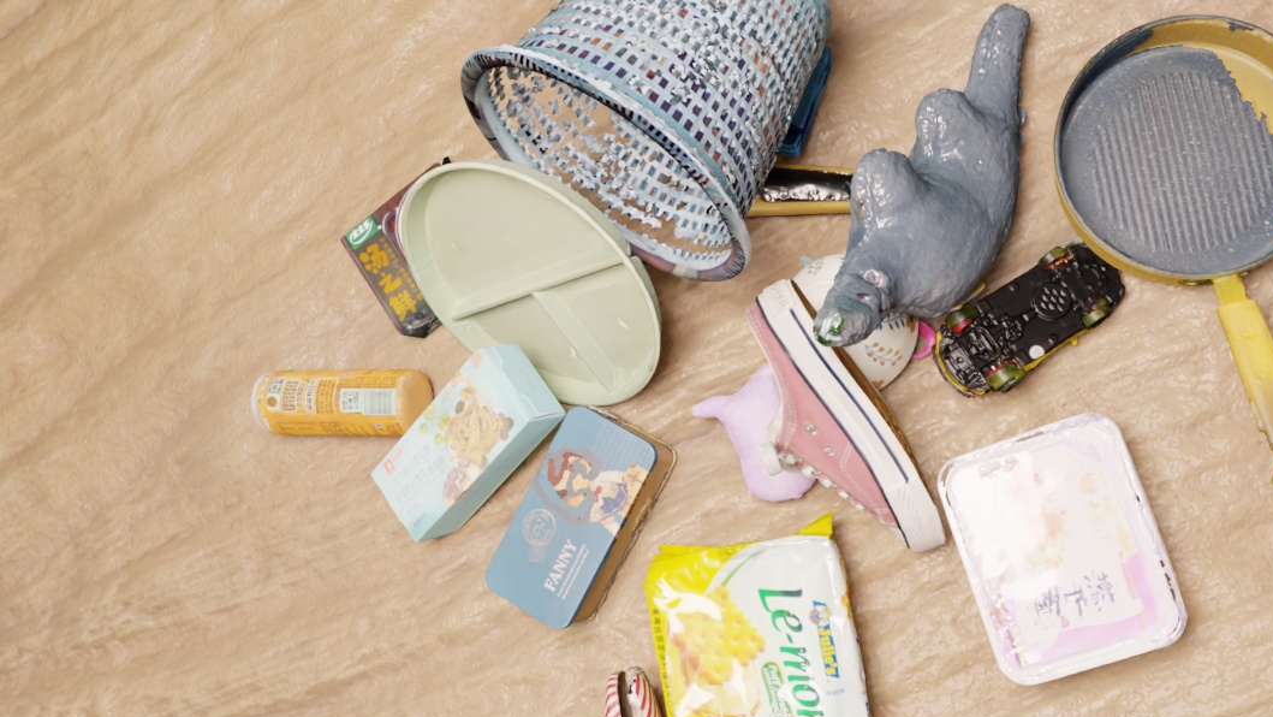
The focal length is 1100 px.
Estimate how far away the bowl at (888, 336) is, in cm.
84.9
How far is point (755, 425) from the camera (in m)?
0.858
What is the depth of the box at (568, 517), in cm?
89.8
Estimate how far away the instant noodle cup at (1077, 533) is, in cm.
81.1
